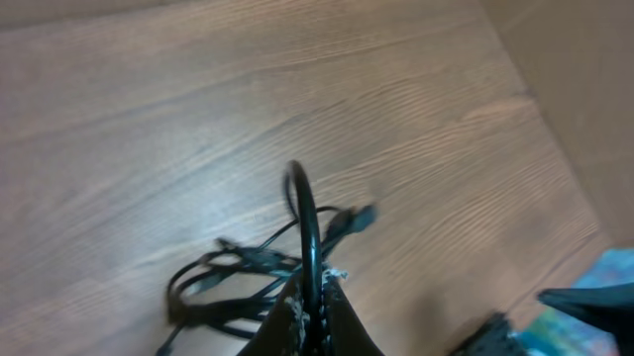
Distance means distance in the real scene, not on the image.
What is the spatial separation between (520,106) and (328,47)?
1.638 ft

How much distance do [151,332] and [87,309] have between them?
83 millimetres

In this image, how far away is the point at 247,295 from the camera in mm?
471

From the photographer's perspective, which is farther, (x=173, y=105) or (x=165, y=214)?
(x=173, y=105)

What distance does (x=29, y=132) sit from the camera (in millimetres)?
430

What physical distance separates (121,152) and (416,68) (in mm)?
582

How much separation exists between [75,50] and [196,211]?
299mm

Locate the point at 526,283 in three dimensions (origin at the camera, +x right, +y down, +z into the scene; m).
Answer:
(0.425, 0.214, 0.649)

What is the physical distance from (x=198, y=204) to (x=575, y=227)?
81.7 centimetres

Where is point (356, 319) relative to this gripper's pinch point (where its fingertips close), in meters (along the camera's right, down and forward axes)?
(0.009, -0.004, -0.028)

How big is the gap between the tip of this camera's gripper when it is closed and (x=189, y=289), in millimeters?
414

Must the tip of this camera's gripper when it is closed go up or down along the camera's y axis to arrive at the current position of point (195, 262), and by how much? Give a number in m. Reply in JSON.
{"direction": "down", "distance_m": 0.087}

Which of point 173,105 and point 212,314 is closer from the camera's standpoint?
point 212,314

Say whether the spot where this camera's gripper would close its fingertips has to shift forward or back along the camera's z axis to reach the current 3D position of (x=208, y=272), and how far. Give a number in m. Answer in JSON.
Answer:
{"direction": "forward", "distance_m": 0.366}

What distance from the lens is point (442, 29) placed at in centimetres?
74.8

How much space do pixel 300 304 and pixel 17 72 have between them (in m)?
0.580

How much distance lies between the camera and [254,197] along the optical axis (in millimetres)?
508

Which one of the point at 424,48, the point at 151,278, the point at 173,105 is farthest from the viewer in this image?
the point at 424,48

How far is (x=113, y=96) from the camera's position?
476 mm

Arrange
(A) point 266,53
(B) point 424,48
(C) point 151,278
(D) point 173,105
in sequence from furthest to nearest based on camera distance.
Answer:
(B) point 424,48, (A) point 266,53, (D) point 173,105, (C) point 151,278

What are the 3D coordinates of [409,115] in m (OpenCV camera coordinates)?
(0.186, -0.129, 0.652)

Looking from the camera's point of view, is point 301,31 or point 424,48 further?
point 424,48

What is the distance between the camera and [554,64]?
0.732 metres

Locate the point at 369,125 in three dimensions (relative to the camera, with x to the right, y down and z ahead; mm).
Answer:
(97, -102, 614)

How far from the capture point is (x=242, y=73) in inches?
21.76

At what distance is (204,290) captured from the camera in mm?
454

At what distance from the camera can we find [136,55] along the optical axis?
501 mm
